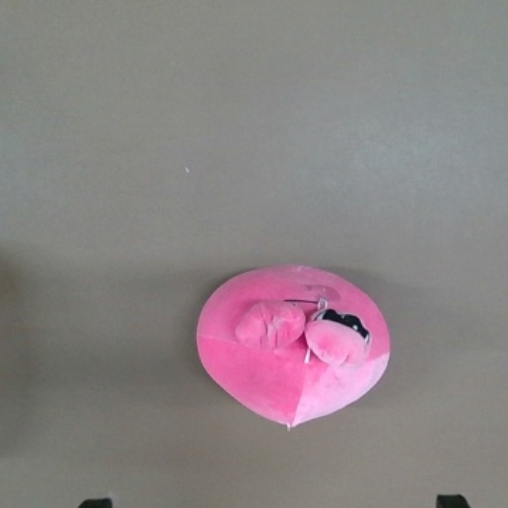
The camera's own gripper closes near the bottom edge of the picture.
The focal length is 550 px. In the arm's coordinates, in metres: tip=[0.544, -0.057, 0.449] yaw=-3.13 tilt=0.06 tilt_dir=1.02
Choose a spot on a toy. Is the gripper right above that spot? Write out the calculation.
Toy: at (295, 340)
Spot straight below the gripper: (307, 317)
Gap right in the picture ≈ -0.010 m
Gap up in the picture ≈ -0.018 m
Picture right, in the arm's axes = (cos(yaw), sin(yaw)) = (cos(-3.13), sin(-3.13)) = (-1.000, -0.012)
Picture up, in the arm's axes = (-sin(yaw), cos(yaw)) = (0.012, -1.000)
Move = gap right · picture right + gap up · picture up = -0.010 · (-1.000, -0.012) + (-0.018) · (0.012, -1.000) = (0.010, 0.018) m
Target = tip + move = (0.544, -0.057) + (0.010, 0.018) = (0.554, -0.039) m
Length of the move = √(0.010² + 0.018²) = 0.021 m
Lined up (within 0.02 m)? 0.021 ≥ 0.02, so no
